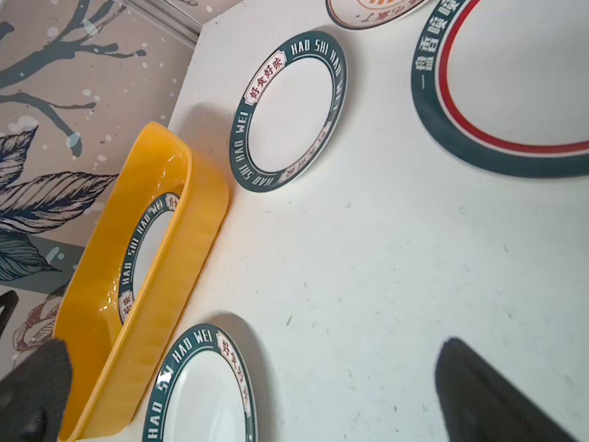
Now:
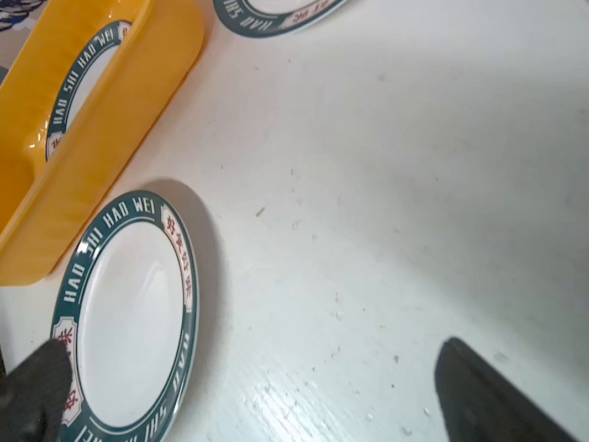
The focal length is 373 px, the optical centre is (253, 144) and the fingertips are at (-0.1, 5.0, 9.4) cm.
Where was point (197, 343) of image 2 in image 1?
out of view
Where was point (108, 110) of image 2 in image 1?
[170, 262]
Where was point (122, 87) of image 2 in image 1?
[178, 243]
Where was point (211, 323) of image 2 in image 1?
[268, 423]
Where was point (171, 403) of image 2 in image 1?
out of view
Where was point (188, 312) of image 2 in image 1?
[248, 417]
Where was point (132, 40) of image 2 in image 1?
[183, 205]
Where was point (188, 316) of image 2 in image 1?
[249, 420]
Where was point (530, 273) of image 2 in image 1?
[459, 321]
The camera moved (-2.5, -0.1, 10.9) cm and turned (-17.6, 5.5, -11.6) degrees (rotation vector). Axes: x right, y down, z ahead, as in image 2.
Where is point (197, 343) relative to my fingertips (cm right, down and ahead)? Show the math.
Match in image 1: out of view, so can't triangulate
Estimated depth ≈ 23.9 cm
Right of the camera ≈ -3.6 cm
Down from the camera ≈ 12.0 cm
Offset = (right, down, depth) - fingertips = (-3.6, 12.0, 23.9) - (-0.1, 5.0, 9.4) = (-3.5, 7.0, 14.5) cm
Would closing now pinch that exact spot? no
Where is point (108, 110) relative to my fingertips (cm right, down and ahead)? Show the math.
Match in image 1: (170, 262)
Lens distortion: small, but non-square pixels can throw off triangulation
Estimated depth ≈ 29.6 cm
Right of the camera ≈ -11.5 cm
Down from the camera ≈ -2.5 cm
Offset = (right, down, depth) - fingertips = (-11.5, -2.5, 29.6) - (-0.1, 5.0, 9.4) = (-11.4, -7.5, 20.2) cm
Would closing now pinch that exact spot? no
